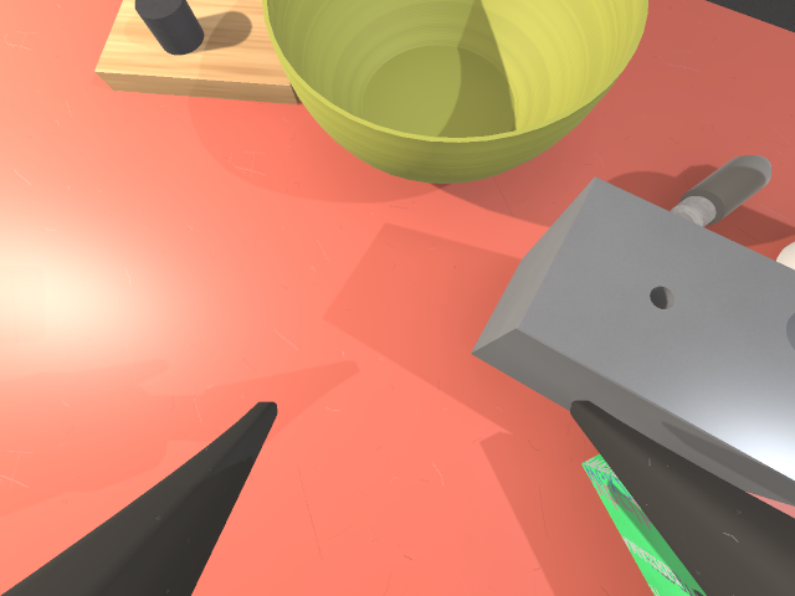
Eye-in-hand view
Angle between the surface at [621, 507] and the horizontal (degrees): 90°
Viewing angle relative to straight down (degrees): 15°
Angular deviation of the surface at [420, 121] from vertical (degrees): 90°
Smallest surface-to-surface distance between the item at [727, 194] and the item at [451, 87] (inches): 2.9 in
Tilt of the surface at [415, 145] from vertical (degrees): 1°
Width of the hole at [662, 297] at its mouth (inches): 0.3 in
